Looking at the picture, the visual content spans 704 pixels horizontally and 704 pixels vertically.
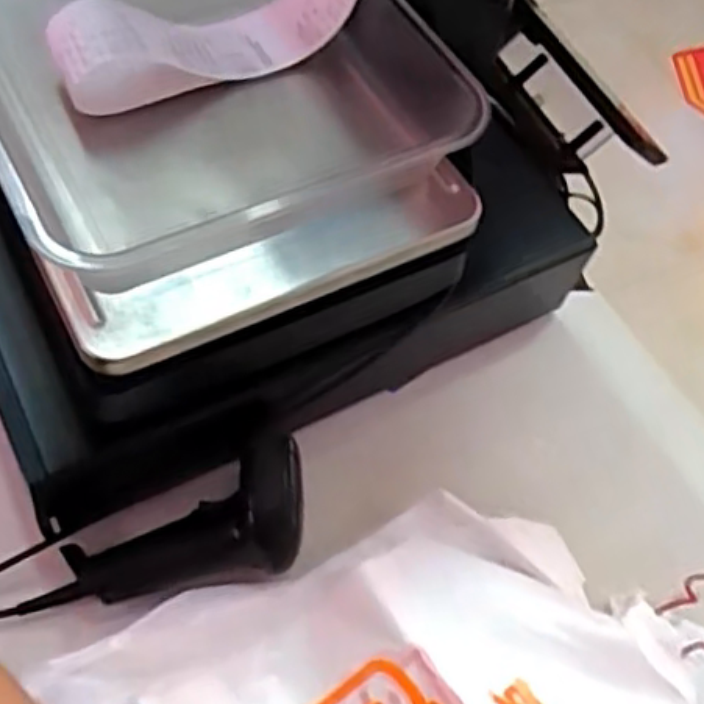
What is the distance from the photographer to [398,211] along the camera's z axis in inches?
21.02

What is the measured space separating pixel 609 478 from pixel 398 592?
180mm

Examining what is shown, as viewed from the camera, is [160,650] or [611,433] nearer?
[160,650]

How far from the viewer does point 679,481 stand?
640 mm

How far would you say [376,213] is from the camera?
0.532m

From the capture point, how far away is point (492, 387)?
2.232ft

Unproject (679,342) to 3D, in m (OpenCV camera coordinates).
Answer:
(0.526, -0.019, 1.497)

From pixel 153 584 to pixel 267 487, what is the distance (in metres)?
0.093

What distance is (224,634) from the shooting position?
0.562 metres

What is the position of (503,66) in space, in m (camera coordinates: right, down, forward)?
(0.125, -0.236, 0.729)

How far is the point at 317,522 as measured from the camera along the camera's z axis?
0.611m

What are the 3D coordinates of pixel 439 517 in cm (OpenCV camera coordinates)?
(5.6, 10.6, 60.7)

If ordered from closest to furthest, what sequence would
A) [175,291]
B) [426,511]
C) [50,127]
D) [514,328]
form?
[175,291]
[50,127]
[426,511]
[514,328]

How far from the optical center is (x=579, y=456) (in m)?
0.653

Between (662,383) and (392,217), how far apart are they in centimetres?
42.9

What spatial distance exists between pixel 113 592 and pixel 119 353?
0.594ft

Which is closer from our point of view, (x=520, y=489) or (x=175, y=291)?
(x=175, y=291)

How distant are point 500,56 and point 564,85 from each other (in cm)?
6.0

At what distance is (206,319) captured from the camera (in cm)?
48.0

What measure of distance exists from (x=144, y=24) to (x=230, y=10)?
2.72 inches

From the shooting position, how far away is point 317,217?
20.58 inches

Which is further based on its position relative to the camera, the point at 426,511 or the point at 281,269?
the point at 426,511

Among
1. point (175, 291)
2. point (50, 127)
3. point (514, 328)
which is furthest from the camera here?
point (514, 328)
